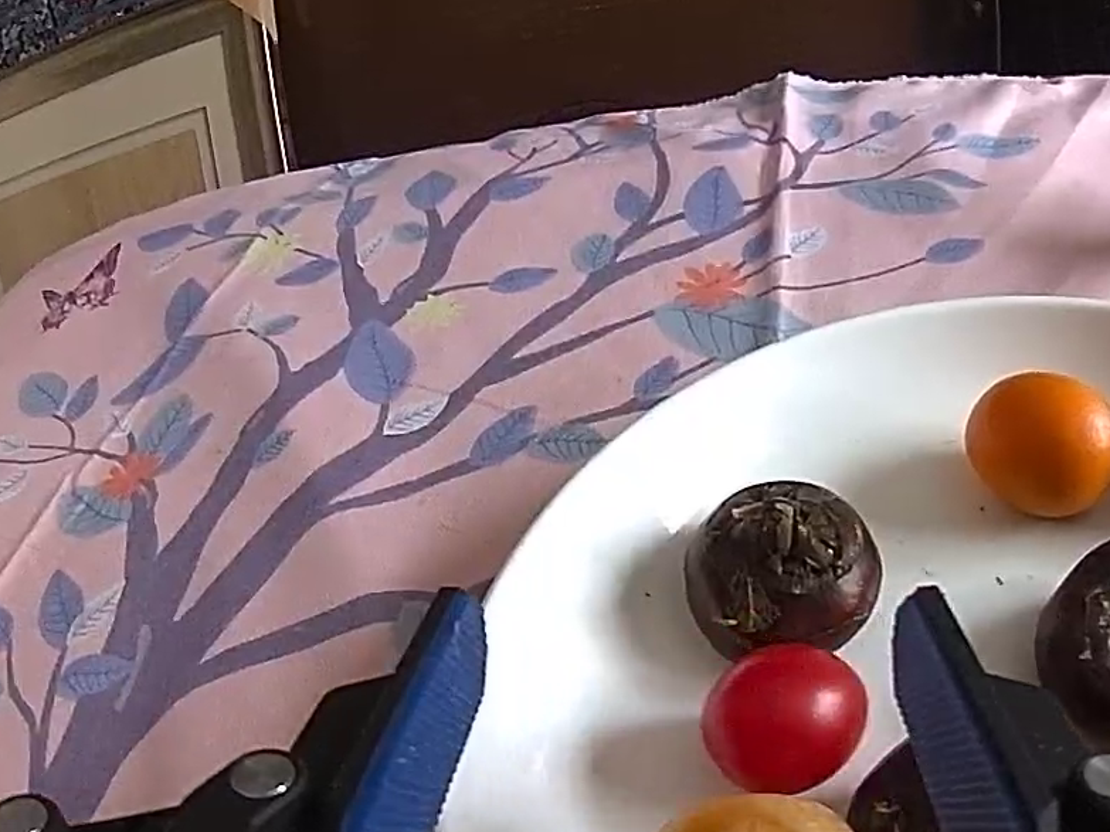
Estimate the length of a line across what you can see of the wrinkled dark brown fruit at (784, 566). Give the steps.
Physical size ≈ 4.2 cm
Endpoints: (684, 576), (879, 557)
Apparent size = √((879 - 684)² + (576 - 557)²) = 196 px
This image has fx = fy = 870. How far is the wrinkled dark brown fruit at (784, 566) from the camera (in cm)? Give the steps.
Distance = focal length × physical size / apparent size = 870 × 4.2 / 196 = 18.6 cm
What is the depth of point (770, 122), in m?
0.425
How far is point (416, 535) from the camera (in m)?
0.233
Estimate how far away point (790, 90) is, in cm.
46.2
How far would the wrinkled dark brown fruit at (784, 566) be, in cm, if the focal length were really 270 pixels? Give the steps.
Distance = focal length × physical size / apparent size = 270 × 4.2 / 196 = 5.8 cm
